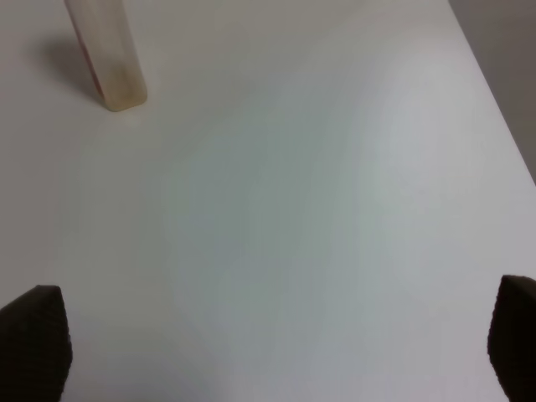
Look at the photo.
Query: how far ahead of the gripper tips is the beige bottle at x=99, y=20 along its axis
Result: ~33.4 centimeters
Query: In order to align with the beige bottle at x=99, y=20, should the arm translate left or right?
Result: Left
